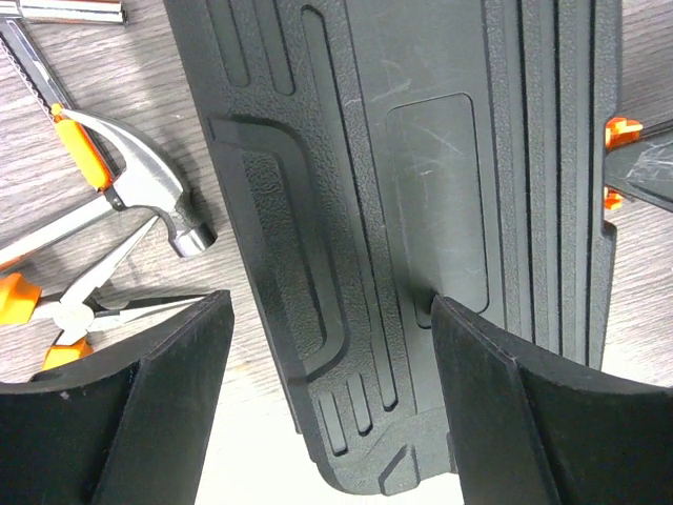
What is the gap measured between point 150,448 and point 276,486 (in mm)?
198

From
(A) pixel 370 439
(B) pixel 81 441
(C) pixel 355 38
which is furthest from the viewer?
(A) pixel 370 439

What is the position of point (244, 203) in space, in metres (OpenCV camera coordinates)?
(-0.028, -0.016, 0.127)

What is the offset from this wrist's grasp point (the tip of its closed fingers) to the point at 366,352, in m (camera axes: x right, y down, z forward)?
(0.013, 0.019, 0.000)

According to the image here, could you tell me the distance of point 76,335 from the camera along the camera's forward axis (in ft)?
0.60

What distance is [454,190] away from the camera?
0.450 ft

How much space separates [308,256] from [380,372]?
0.05 m

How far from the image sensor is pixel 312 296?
13.9 centimetres

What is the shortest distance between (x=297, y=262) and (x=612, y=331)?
23.0cm

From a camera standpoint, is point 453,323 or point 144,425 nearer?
point 144,425

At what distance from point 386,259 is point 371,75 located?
0.190 ft

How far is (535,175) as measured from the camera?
0.14 meters

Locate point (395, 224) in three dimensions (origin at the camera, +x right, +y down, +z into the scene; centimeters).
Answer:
(2.0, -1.0, 13.7)

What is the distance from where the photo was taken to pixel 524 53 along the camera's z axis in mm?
127

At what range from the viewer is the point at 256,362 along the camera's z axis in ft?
0.73

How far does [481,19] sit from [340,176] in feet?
0.20

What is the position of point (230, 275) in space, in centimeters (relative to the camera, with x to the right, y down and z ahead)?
(-5.2, 1.0, 20.3)

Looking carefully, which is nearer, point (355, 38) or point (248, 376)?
point (355, 38)

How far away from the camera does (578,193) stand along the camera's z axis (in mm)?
145

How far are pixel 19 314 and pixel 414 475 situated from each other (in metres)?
0.18

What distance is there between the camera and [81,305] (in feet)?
0.58

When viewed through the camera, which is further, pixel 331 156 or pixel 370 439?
pixel 370 439

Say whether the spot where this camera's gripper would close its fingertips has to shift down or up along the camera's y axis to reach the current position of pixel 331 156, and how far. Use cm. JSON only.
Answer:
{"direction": "up", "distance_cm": 4.7}

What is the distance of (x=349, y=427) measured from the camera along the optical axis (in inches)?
6.28

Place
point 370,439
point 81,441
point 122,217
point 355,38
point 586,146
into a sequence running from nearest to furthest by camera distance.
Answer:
point 81,441 → point 355,38 → point 586,146 → point 370,439 → point 122,217

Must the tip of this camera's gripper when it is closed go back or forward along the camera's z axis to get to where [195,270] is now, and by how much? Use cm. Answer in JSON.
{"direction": "forward", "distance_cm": 4.9}

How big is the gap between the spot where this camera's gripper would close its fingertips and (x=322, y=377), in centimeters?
2.8
